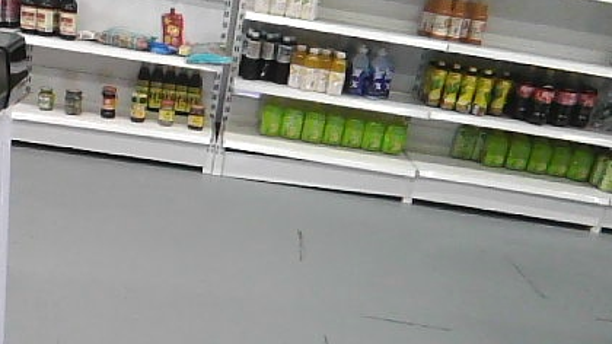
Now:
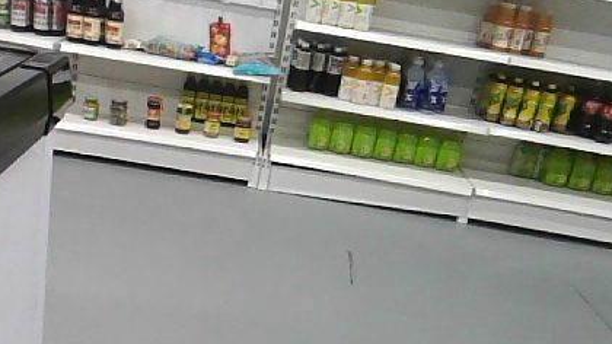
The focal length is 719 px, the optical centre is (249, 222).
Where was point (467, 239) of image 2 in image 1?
[410, 218]
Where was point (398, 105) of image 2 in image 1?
[345, 92]
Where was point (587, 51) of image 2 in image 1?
[521, 39]
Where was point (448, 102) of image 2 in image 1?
[391, 89]
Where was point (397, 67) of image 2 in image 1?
[342, 55]
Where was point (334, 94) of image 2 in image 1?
[284, 81]
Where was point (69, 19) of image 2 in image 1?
[22, 11]
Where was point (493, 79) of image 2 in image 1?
[433, 66]
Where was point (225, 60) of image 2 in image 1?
[177, 50]
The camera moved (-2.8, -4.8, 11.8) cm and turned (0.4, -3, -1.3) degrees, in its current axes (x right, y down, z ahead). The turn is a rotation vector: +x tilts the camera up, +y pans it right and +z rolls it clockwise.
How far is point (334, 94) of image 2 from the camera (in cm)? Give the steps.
Match in image 1: (284, 81)
Lens distortion: small
Without the rotation = (284, 81) rotated by (-0.4, 3, 1.3) degrees = (325, 87)
Shift in x = 325 - 334 = -9 px, too small to triangulate
Depth by eye: about 320.1 cm
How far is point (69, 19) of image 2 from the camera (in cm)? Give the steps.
Match in image 1: (22, 11)
Lens distortion: small
Without the rotation = (22, 11) rotated by (-0.4, 3, 1.3) degrees = (68, 15)
Shift in y = 15 - 19 = -4 px, too small to triangulate
Depth by eye: about 311.7 cm
